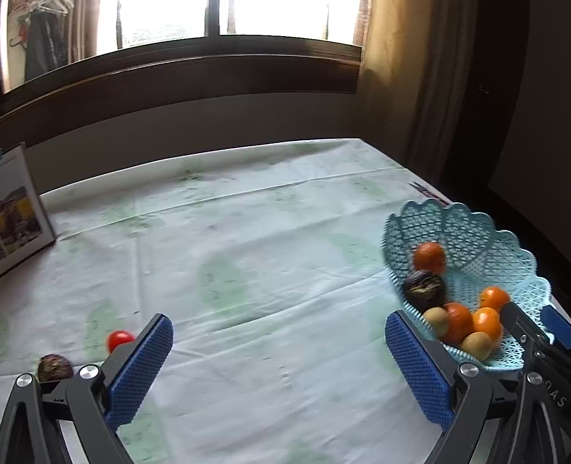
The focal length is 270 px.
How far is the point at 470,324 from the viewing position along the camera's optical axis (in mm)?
178

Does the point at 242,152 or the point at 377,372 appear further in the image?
the point at 242,152

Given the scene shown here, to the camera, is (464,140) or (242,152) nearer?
(242,152)

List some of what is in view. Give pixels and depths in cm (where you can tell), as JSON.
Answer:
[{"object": "small red fruit", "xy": [119, 339]}, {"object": "basket", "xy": [478, 234], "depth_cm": 26.7}, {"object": "dark round fruit", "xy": [54, 367]}]

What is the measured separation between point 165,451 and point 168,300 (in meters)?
0.134

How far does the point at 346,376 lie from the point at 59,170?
752mm

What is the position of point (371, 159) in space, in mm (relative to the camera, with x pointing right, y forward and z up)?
(165, 482, 138)

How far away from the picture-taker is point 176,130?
0.613 m

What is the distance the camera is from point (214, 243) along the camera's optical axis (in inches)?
11.08

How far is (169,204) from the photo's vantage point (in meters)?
0.329

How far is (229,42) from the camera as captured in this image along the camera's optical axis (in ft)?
2.035

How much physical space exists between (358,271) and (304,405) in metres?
0.145

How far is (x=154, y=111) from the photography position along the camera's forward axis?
0.559 meters

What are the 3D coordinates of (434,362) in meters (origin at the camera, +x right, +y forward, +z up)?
(0.048, 0.069, -0.041)

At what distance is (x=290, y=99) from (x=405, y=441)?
2.601 feet

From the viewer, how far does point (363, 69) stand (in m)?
0.708

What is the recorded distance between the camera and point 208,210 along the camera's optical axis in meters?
0.325

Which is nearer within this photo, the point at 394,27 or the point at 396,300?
the point at 396,300
